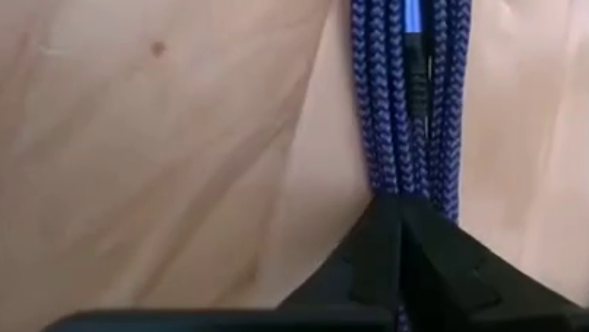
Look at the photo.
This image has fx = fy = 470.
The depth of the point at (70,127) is 0.08 m.
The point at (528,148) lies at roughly 0.15 m from the camera.
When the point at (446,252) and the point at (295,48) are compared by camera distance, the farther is the point at (295,48).
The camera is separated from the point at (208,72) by 0.09 m.
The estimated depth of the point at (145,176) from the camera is 0.09 m.
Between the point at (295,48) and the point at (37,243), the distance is 0.06 m.
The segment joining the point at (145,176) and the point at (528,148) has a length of 0.12 m.
